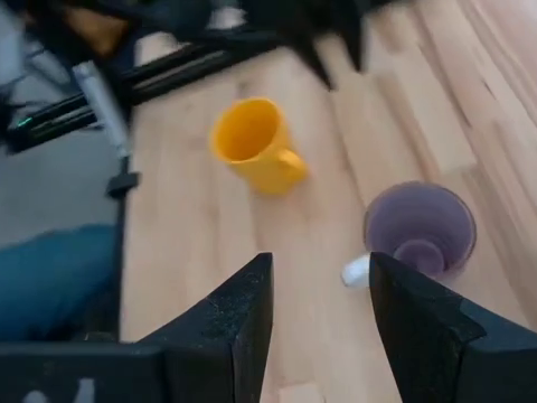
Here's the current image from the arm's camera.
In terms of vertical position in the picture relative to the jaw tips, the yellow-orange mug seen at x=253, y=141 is further up.
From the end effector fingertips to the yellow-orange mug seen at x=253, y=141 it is 38 cm.
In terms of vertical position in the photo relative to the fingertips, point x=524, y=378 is further down.
